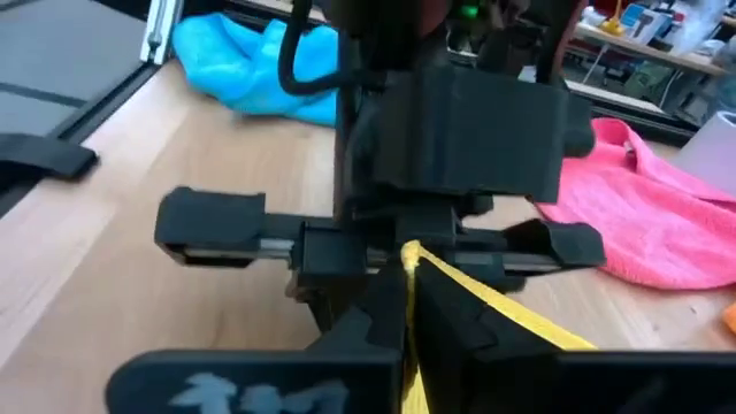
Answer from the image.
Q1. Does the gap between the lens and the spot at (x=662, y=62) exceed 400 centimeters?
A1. no

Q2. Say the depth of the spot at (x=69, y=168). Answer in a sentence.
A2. It's 20.0 centimeters away.

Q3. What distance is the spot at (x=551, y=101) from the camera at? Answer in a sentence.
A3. The camera is 10.5 centimeters from the spot at (x=551, y=101).

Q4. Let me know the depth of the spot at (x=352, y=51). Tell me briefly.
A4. Roughly 15.9 centimeters from the viewpoint.

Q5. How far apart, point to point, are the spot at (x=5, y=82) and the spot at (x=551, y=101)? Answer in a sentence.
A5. That's roughly 214.9 centimeters.

